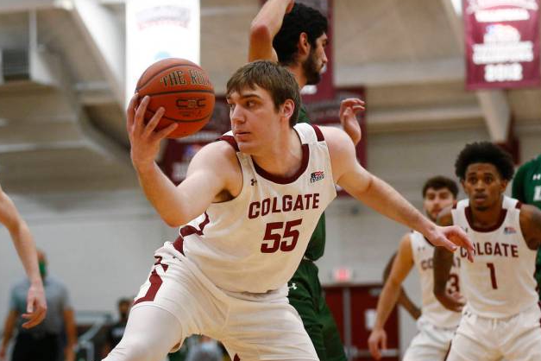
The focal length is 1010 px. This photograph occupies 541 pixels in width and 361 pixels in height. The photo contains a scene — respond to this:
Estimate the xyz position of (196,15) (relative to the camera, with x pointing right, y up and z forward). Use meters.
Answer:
(-0.96, 2.12, 12.95)

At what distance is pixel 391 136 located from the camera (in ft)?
61.6

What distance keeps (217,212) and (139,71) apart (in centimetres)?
859

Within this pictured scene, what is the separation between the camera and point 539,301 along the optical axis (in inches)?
242

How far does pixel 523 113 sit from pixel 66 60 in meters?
7.95

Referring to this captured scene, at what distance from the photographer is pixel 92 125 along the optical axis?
18.3 metres

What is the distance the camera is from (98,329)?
17417 mm

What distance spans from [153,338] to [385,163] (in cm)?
1495

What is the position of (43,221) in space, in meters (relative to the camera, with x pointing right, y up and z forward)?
(-4.43, -0.80, 19.68)

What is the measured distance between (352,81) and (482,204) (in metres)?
10.3

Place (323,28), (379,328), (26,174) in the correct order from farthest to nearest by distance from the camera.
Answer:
(26,174) > (379,328) > (323,28)

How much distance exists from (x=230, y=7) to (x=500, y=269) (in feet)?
31.1

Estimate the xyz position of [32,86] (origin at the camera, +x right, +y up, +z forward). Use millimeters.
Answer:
(-3884, 1527, 16439)

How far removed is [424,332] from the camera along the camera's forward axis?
7.46 meters

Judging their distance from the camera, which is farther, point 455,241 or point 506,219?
point 506,219

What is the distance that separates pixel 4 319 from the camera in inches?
758

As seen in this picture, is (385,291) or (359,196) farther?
(385,291)

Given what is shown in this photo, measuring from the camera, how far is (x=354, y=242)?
61.4 feet

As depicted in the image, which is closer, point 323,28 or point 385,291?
point 323,28

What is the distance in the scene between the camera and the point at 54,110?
55.7ft

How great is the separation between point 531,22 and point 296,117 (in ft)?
28.1

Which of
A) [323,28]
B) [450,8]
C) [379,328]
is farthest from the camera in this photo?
[450,8]

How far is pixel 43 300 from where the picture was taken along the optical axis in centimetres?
585
